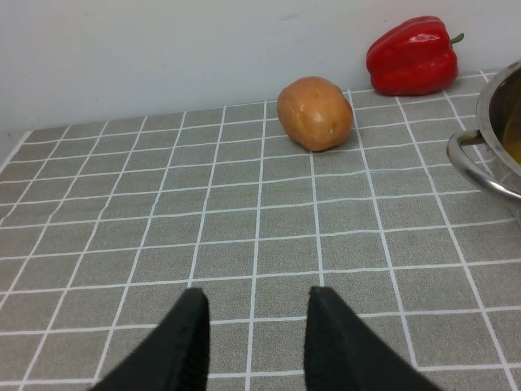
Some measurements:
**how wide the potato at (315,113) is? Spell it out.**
six centimetres

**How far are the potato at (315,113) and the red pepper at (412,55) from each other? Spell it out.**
fourteen centimetres

